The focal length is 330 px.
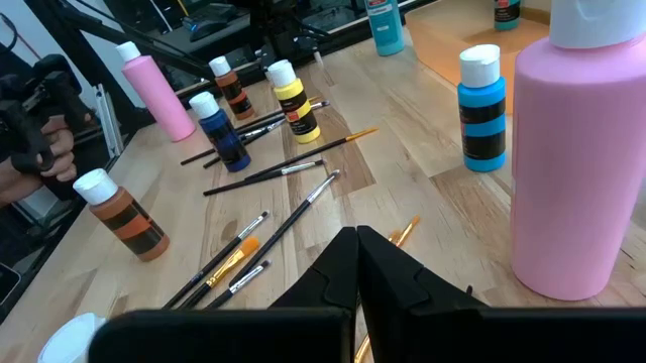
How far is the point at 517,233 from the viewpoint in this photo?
18.1 centimetres

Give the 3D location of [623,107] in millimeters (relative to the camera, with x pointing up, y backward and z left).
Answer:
(26, -113, -102)

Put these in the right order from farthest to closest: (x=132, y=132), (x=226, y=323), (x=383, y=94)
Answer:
(x=132, y=132) → (x=383, y=94) → (x=226, y=323)

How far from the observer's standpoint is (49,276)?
1.210ft

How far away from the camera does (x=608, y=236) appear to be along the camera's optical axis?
0.503 feet

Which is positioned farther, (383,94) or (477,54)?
(383,94)

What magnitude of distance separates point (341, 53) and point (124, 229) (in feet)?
1.667

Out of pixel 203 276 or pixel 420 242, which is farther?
pixel 203 276

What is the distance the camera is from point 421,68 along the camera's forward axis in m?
0.483

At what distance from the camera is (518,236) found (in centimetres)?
18.1

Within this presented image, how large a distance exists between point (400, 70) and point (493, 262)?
364 millimetres

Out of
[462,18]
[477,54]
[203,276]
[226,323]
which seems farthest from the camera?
[462,18]

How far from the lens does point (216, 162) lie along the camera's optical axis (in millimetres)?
456

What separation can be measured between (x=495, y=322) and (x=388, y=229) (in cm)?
23.6

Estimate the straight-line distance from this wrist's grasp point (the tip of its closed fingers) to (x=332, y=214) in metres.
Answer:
0.193

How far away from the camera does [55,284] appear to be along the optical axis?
0.353 m

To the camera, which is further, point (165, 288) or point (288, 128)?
point (288, 128)

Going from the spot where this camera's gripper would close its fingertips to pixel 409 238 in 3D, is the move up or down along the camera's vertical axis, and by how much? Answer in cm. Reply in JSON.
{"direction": "down", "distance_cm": 2.6}

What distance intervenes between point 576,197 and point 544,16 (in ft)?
1.455

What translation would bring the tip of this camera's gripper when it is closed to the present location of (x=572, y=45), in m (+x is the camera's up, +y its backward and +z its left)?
(0.067, -0.007, -0.076)

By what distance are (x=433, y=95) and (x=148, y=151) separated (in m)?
0.484

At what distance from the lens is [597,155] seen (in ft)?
0.413

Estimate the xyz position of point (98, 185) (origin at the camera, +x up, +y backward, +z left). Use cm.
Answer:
(-0.3, -28.3, 20.2)

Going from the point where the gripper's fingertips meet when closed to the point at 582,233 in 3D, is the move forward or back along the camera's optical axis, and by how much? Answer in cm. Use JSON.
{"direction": "forward", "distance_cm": 4.3}

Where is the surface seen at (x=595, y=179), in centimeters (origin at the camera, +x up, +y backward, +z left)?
(0.0, -13.3, -10.9)

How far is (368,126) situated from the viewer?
1.317ft

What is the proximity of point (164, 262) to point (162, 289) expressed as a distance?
3.7 cm
